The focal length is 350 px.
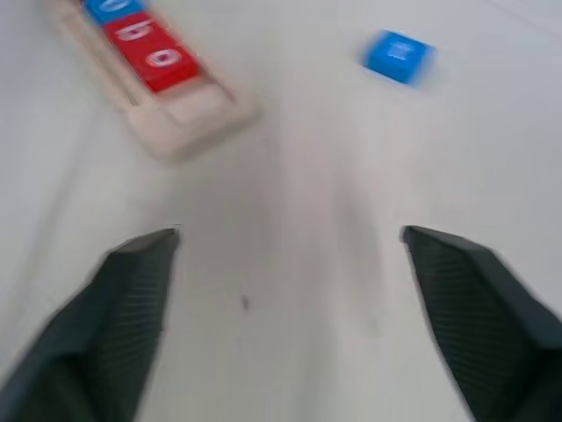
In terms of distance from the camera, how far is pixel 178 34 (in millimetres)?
226

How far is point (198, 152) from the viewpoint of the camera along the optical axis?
0.581ft

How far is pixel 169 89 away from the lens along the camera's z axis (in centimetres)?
20.0

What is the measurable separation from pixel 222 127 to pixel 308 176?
0.054 metres

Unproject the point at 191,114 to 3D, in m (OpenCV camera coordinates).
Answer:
(-0.046, -0.053, 0.190)

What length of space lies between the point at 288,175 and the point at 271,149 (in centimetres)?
1.8

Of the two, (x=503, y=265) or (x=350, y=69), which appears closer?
(x=503, y=265)

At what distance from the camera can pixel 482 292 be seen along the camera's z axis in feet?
0.217

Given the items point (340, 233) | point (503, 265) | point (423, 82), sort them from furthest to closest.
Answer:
point (423, 82), point (340, 233), point (503, 265)

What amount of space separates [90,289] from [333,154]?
13.7cm

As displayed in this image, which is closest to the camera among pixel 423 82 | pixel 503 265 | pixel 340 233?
pixel 503 265

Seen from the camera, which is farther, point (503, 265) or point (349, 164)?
point (349, 164)

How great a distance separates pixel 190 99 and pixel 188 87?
0.010m

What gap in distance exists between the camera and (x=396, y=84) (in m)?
0.205

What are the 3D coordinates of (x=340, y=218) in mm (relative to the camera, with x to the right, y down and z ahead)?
(29, 3, 159)

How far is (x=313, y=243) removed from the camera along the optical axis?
15.3 centimetres

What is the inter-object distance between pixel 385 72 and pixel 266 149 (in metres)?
0.092

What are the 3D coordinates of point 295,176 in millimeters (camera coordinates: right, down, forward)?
(9, -17, 171)

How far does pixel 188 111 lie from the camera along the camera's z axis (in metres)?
0.191

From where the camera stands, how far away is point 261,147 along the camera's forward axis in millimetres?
180

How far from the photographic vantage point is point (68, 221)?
0.511 feet

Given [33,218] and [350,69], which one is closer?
[33,218]

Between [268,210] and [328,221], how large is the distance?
0.028 metres
